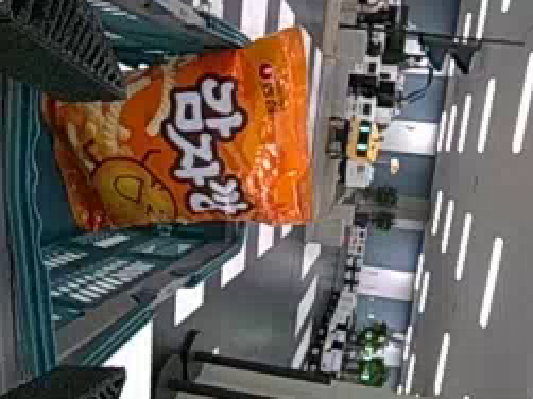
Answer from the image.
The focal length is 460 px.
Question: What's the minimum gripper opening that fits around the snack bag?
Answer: Approximately 13.8 cm

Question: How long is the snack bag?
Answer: Approximately 22.1 cm

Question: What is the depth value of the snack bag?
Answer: Approximately 38.1 cm

